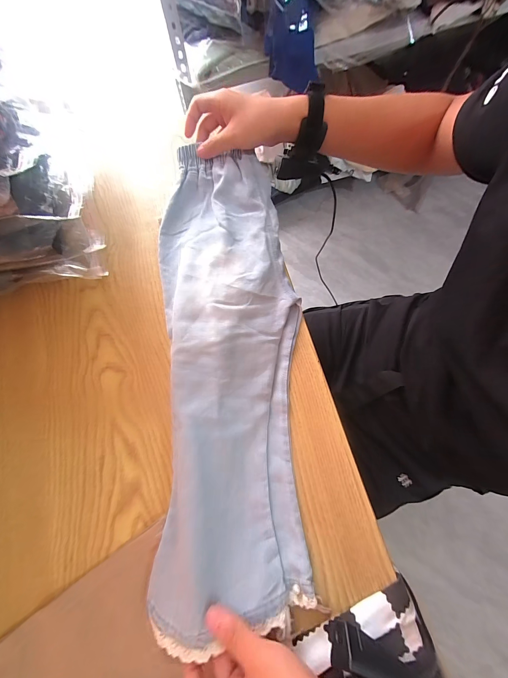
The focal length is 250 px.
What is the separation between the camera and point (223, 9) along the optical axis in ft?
1.834

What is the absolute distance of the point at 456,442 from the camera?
31.5 centimetres

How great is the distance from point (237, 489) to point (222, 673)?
0.470 ft

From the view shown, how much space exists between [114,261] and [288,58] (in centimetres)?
72.2

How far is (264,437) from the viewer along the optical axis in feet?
1.007

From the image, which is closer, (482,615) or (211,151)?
(211,151)

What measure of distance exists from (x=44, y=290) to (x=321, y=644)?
1.783ft

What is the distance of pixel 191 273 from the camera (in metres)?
0.342

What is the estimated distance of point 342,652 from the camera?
22.6cm

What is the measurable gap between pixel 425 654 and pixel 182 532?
0.877 ft

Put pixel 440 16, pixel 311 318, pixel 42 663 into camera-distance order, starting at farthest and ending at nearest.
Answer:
pixel 440 16 > pixel 311 318 > pixel 42 663

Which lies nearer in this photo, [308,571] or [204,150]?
[308,571]

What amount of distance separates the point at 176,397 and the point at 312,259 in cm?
107.2

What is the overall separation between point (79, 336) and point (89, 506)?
0.216 m

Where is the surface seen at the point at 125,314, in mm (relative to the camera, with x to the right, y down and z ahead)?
(-183, -35, 361)

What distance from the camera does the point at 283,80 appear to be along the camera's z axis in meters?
0.691

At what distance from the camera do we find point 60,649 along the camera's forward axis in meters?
0.262

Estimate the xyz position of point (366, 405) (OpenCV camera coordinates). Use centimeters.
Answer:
(19.5, 11.4, 43.9)

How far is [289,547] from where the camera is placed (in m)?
0.277

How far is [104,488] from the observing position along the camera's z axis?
12.08 inches

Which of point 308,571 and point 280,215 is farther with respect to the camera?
point 280,215

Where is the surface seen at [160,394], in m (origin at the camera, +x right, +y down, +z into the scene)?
(-0.123, 0.072, 0.334)

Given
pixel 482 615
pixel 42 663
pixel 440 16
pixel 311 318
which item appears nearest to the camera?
pixel 42 663
